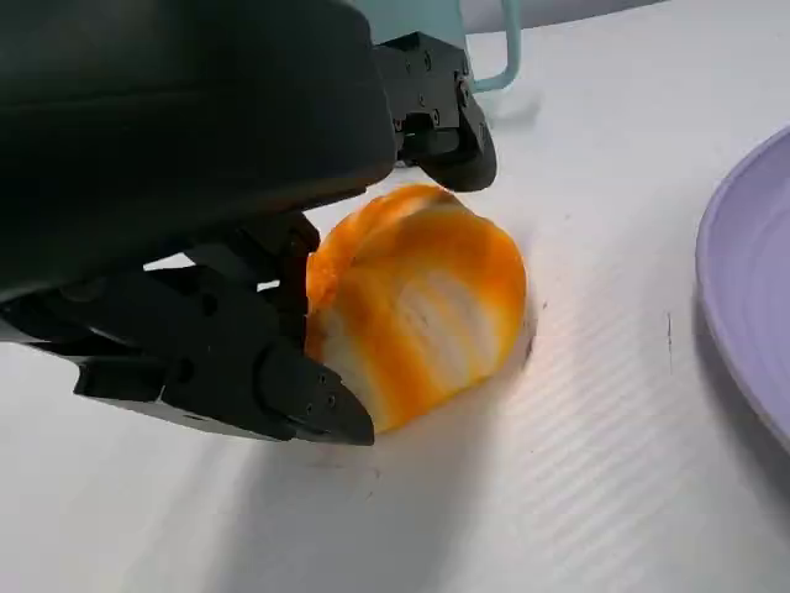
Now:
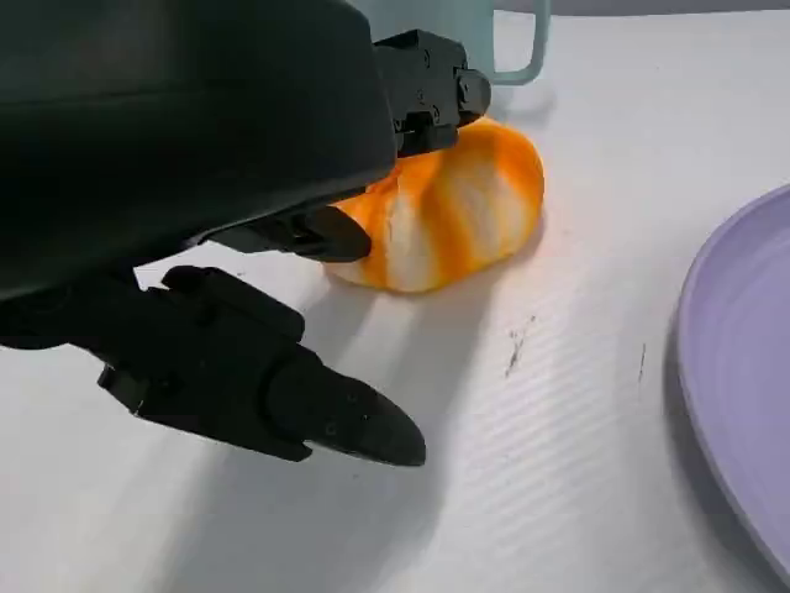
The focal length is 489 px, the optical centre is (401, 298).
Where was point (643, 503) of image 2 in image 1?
[696, 483]
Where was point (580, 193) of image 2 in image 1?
[577, 179]
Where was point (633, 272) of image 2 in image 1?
[645, 244]
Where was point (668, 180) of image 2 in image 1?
[667, 152]
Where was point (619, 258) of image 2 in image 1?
[626, 234]
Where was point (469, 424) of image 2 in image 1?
[488, 424]
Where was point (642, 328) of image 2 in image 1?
[663, 297]
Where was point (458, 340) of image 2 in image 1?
hidden
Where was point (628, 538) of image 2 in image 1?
[685, 524]
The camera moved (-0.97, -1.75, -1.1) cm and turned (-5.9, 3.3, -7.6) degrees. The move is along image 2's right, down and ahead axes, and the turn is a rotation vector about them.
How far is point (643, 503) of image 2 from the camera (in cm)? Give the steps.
Match in image 1: (696, 483)
Lens distortion: small
Corrected for the turn = (696, 483) rotated by (5.9, -3.3, 7.6) degrees = (628, 456)
Parallax in y = 456 − 503 = -47 px
Pixels from centre = 456 − 298 = 158 px
Depth = (focal length × move down − pixels from centre × move ahead) / parallax = (489 × (-1.75) − 158 × (-1.1)) / (-47) = (-855.75 − (-173.8)) / (-47) = -681.95 / (-47) = 14.5 cm
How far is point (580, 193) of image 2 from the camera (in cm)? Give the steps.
Match in image 1: (577, 179)
Lens distortion: small
Corrected for the turn = (577, 179) rotated by (5.9, -3.3, 7.6) degrees = (568, 150)
Parallax in y = 150 − 193 = -43 px
Pixels from centre = 150 − 298 = -148 px
Depth = (focal length × move down − pixels from centre × move ahead) / parallax = (489 × (-1.75) − (-148) × (-1.1)) / (-43) = (-855.75 − 162.8) / (-43) = -1018.55 / (-43) = 23.7 cm
